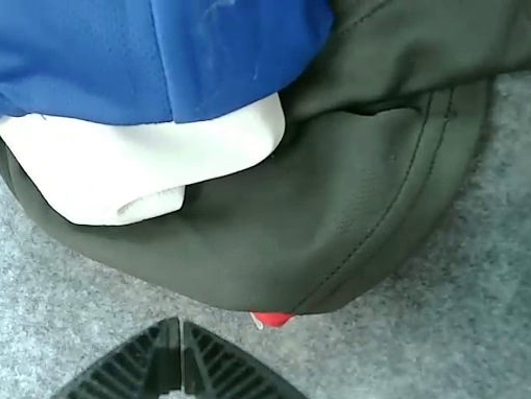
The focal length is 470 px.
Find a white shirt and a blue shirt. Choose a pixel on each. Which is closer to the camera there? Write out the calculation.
White shirt: at (136, 158), depth ~ 14.8 cm
Blue shirt: at (81, 51), depth ~ 11.7 cm
Comparison: 11.7 < 14.8
Closer to the camera: blue shirt
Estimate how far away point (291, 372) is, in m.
0.195
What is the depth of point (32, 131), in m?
0.151
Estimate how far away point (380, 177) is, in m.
0.147
